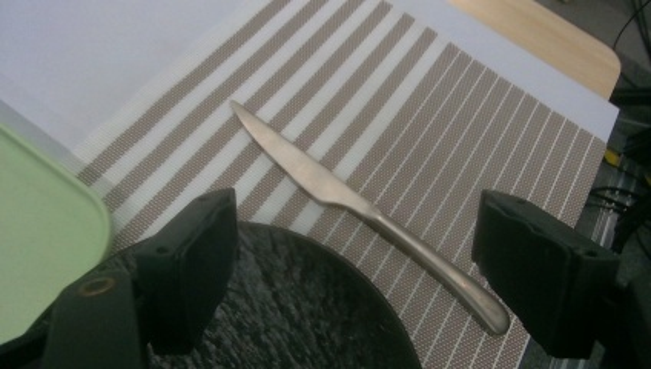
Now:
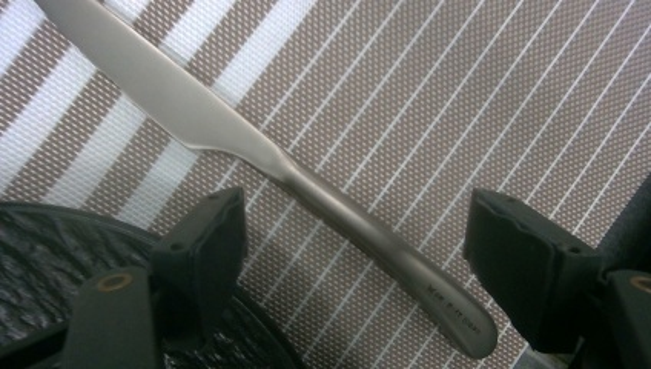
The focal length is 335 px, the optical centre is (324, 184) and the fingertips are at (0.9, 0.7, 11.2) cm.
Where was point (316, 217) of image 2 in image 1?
[390, 244]
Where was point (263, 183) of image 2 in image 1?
[360, 224]
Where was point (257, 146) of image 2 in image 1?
[356, 202]
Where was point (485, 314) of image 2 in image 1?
[502, 307]
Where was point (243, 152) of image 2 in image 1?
[349, 206]
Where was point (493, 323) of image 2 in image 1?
[507, 314]
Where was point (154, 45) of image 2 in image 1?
[303, 152]
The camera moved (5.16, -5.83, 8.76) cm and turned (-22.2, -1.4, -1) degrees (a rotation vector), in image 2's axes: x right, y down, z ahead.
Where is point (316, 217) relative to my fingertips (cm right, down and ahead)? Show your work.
Match in image 1: (390, 244)
Lens distortion: small
Without the rotation = (390, 244) rotated by (22.2, 1.4, 1) degrees = (399, 114)
Parallax in y = 114 - 217 = -103 px
Pixels from centre = 114 - 184 = -70 px
Depth = (focal length * move down - pixels from centre * move ahead) / parallax = (335 * (-5.83) - (-70) * 8.76) / (-103) = (-1953.05 - (-613.2)) / (-103) = -1339.85 / (-103) = 13.0 cm
Right of the camera = (x - centre x) * depth / focal length = (316 - 324) * 13.0 / 335 = -0.3 cm
Down from the camera = (y - centre y) * depth / focal length = (217 - 184) * 13.0 / 335 = 1.3 cm
From the fingertips = (right, down, depth) - fingertips = (-0.3, 1.3, 13.0) - (0.9, 0.7, 11.2) = (-1.2, 0.6, 1.8) cm
If I closed now, would that point be between the fingertips? maybe
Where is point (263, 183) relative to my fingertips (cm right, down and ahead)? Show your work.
Match in image 1: (360, 224)
Lens distortion: small
Without the rotation = (360, 224) rotated by (22.2, 1.4, 1) degrees = (370, 92)
Parallax in x = 370 - 263 = 107 px
Pixels from centre = 370 - 324 = 46 px
Depth = (focal length * move right - pixels from centre * move ahead) / parallax = (335 * 5.16 - 46 * 8.76) / 107 = (1728.6 - 402.96) / 107 = 1325.64 / 107 = 12.4 cm
Right of the camera = (x - centre x) * depth / focal length = (263 - 324) * 12.4 / 335 = -2.3 cm
Down from the camera = (y - centre y) * depth / focal length = (183 - 184) * 12.4 / 335 = 0.0 cm
From the fingertips = (right, down, depth) - fingertips = (-2.3, 0.0, 12.4) - (0.9, 0.7, 11.2) = (-3.2, -0.7, 1.2) cm
If I closed now, would that point be between the fingertips? maybe
